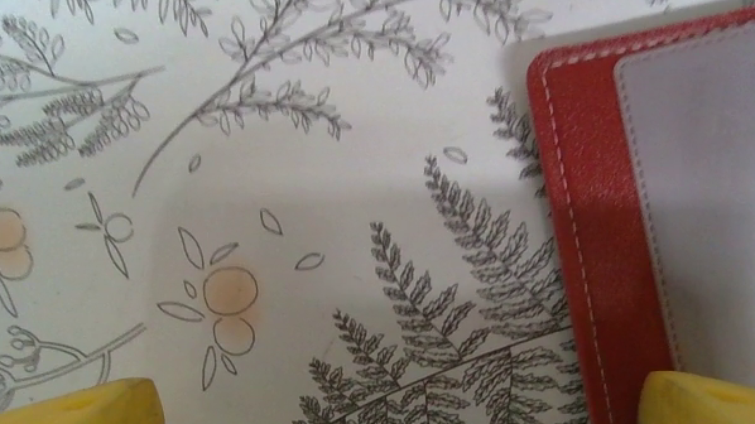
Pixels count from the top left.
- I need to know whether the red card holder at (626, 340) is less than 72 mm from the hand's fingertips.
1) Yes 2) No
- 1)
